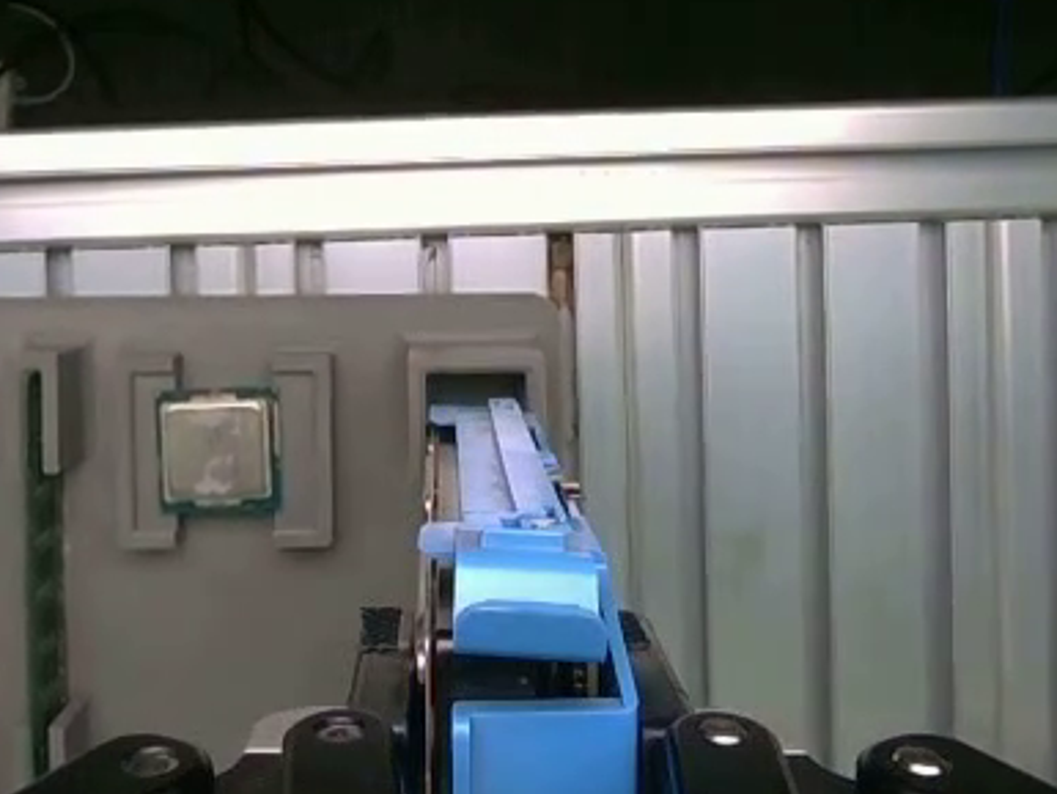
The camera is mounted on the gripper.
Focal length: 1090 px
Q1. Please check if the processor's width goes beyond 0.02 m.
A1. Yes.

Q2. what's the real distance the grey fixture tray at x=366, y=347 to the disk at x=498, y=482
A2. Roughly 0.15 m.

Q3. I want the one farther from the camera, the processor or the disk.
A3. The processor.

